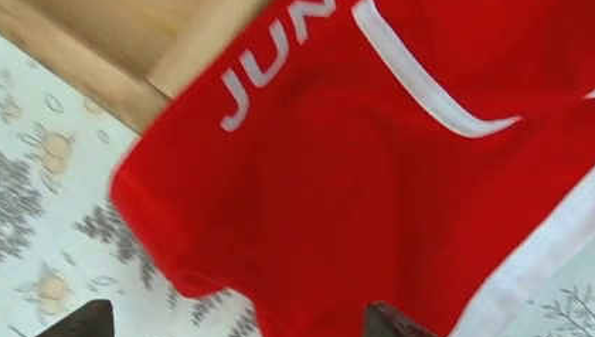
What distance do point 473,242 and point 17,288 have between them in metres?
0.189

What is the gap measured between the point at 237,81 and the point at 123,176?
0.050 metres

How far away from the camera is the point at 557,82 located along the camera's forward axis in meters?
0.229

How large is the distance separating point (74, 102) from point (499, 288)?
7.53 inches

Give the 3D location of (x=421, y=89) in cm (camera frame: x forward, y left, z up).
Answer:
(23.9, -4.5, 2.9)

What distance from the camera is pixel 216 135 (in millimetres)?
211

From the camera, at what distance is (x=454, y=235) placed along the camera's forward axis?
249 mm

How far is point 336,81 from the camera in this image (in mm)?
243

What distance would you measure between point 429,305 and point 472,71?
9.1 cm

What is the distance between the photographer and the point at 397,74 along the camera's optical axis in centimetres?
24.2

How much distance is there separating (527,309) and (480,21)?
0.115 metres

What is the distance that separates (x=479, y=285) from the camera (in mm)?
251

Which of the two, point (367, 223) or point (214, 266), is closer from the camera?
point (214, 266)

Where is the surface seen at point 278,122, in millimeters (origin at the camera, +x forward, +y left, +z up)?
(237, 8, 17)

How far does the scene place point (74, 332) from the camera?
4.35 inches

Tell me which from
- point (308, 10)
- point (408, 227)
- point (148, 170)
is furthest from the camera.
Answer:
point (408, 227)

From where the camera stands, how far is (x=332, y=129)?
9.55 inches

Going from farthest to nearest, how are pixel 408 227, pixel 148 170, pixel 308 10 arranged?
pixel 408 227, pixel 308 10, pixel 148 170

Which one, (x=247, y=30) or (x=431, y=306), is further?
(x=431, y=306)

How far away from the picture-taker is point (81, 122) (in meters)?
0.254

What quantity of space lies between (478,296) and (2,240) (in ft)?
0.653

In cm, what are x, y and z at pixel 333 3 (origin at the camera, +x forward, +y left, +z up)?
(23.2, -1.2, 5.9)

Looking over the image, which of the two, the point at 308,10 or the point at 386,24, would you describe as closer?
the point at 308,10
